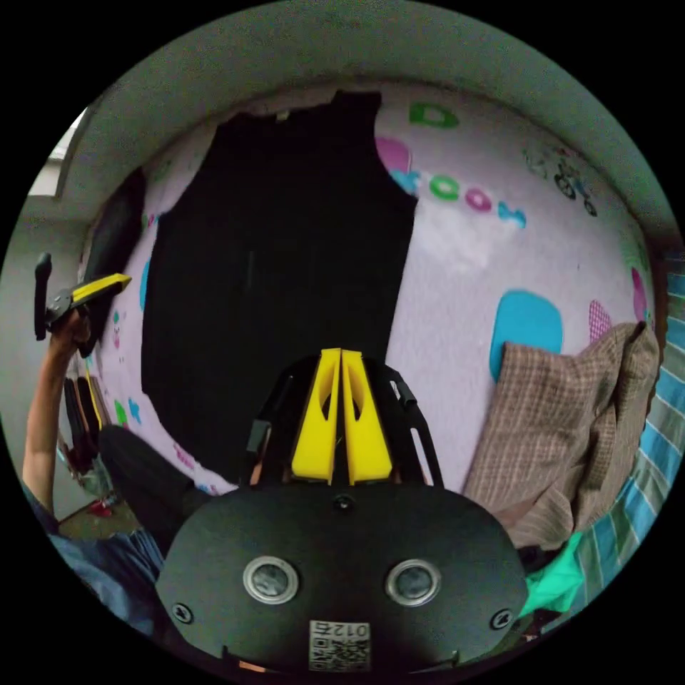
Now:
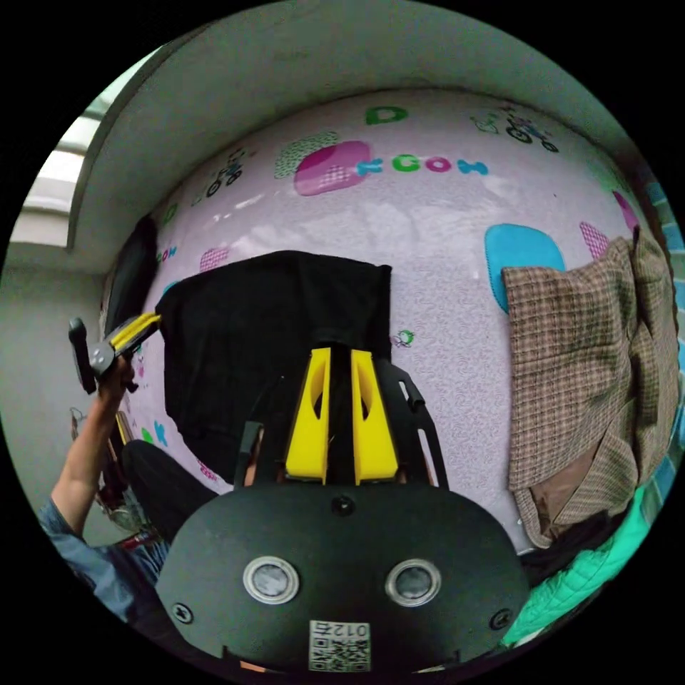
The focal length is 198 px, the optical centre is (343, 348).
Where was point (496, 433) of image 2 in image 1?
[454, 474]
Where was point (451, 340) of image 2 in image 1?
[437, 394]
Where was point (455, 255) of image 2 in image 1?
[466, 313]
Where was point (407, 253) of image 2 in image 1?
[420, 295]
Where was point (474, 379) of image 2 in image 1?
[447, 430]
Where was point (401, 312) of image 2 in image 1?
[398, 358]
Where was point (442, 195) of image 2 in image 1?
[473, 239]
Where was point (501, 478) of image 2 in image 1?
hidden
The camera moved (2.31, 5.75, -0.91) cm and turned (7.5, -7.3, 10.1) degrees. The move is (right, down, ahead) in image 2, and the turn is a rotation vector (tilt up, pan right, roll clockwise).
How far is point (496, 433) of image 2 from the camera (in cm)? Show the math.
In image 1: (454, 474)
Lens distortion: too large to triangulate
Depth ≈ 15.8 cm
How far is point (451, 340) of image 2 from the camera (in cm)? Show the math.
In image 1: (437, 394)
Lens distortion: too large to triangulate
Depth ≈ 17.4 cm
